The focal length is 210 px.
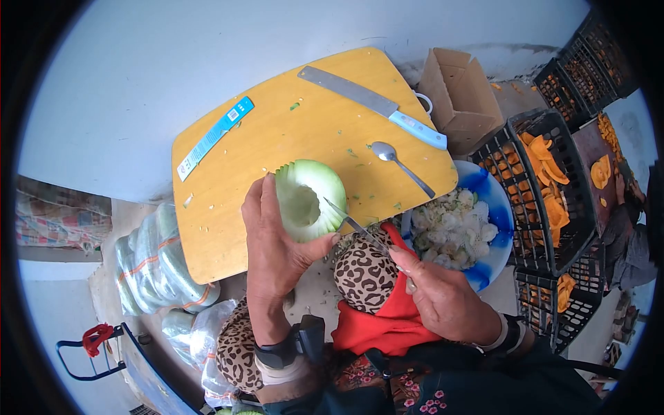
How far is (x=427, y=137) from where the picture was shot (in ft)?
1.120

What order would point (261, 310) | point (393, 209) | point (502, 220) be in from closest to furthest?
1. point (261, 310)
2. point (393, 209)
3. point (502, 220)

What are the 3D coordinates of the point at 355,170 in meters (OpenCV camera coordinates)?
(0.027, -0.076, 0.370)

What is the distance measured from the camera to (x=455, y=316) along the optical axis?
0.173 metres

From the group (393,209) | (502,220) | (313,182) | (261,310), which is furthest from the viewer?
(502,220)

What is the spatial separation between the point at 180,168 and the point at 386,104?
493 millimetres

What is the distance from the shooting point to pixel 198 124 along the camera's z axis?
41.6 centimetres

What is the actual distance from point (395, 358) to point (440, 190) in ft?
0.942

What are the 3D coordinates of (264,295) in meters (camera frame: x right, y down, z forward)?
(-0.079, 0.086, 0.202)

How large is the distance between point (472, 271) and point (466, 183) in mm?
278

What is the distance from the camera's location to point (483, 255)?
0.549 m

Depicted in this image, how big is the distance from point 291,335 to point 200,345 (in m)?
0.494

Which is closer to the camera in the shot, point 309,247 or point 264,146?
point 309,247

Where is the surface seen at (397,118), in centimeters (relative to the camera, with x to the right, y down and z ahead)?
(10.5, -17.5, 35.4)

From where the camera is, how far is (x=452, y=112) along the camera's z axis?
40.7 centimetres

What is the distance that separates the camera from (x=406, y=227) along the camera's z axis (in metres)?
0.511

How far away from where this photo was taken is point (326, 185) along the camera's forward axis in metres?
0.262

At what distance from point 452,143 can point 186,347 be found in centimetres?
117.8

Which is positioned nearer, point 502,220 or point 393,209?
point 393,209

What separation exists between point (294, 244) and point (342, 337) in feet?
0.639

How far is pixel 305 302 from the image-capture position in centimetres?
65.2

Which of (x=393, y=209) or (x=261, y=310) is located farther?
(x=393, y=209)

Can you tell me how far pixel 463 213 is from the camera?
1.868 feet
